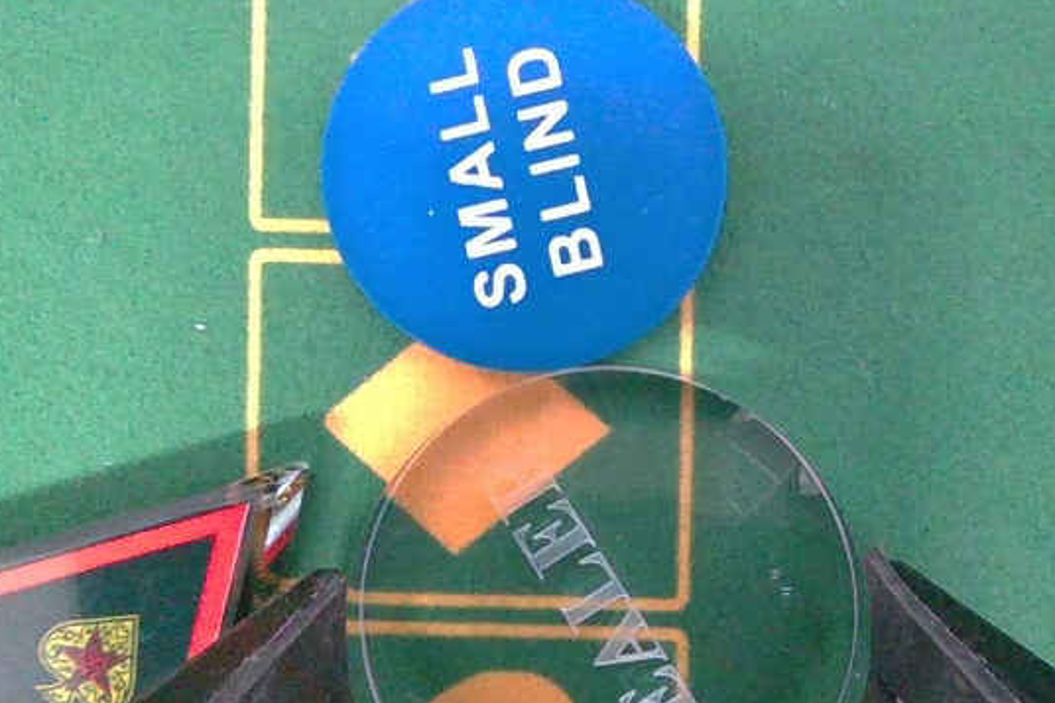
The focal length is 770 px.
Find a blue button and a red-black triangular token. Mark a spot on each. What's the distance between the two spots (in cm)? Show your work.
Blue button: at (526, 166), depth ≈ 9.1 cm
Red-black triangular token: at (109, 627), depth ≈ 8.7 cm
Offset across the image ≈ 7.1 cm
Depth offset = 9.1 − 8.7 = 0.4 cm
Total distance = √(offset across the image² + depth offset²) = √(7.1² + 0.4²) = 7.1 cm
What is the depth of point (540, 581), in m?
0.095
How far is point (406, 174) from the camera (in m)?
0.092
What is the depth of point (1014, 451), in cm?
9.4
